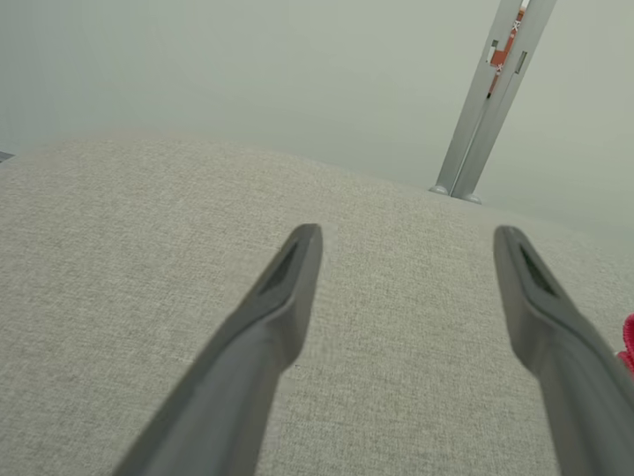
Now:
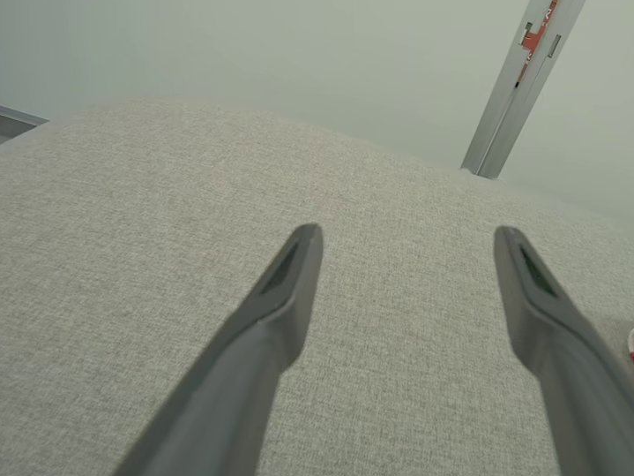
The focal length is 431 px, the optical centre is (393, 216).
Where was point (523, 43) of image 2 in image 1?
[491, 60]
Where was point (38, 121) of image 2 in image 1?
[3, 156]
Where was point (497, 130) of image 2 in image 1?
[469, 146]
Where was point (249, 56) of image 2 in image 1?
[215, 82]
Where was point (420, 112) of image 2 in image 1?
[391, 132]
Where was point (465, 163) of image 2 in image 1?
[438, 184]
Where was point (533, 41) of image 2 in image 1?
[501, 58]
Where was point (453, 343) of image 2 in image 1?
[424, 385]
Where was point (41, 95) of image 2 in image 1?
[1, 128]
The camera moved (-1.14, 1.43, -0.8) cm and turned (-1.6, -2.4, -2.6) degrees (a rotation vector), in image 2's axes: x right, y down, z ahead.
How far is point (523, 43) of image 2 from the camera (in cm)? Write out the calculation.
Same point in image 1: (491, 60)
Lens distortion: small
Without the rotation = (491, 60) rotated by (1.6, 2.4, 2.6) degrees = (519, 50)
Disparity in y = 50 - 43 = 7 px, too small to triangulate
Estimated depth ≈ 67.0 cm
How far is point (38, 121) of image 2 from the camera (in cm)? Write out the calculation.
Same point in image 1: (3, 156)
Lens distortion: too large to triangulate
Estimated depth ≈ 81.7 cm
